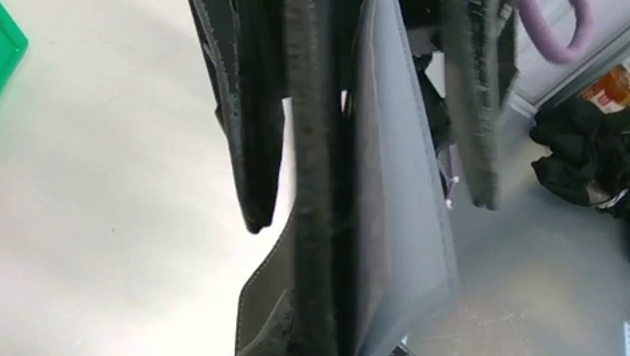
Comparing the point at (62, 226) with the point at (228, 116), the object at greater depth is the point at (62, 226).
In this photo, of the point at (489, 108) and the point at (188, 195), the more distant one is the point at (188, 195).
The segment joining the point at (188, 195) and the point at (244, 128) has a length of 43cm.
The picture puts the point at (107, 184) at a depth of 52cm.
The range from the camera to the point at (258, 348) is 10cm.
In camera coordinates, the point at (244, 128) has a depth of 14cm.
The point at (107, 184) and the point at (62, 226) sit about 6cm from each other.
